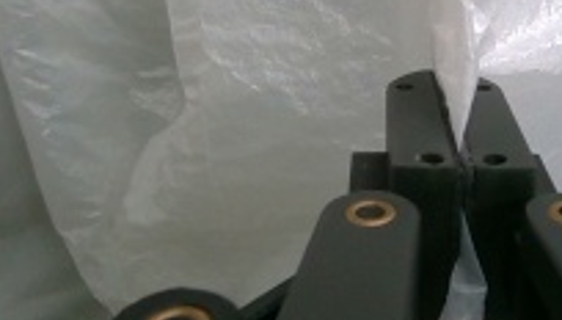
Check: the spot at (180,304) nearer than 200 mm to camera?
Yep

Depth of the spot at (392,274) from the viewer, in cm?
6.6 cm

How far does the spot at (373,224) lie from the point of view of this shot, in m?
0.074 m

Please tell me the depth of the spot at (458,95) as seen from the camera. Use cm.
9.6 cm

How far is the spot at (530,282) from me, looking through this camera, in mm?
73 mm

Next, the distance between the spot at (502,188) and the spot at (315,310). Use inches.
1.4 in

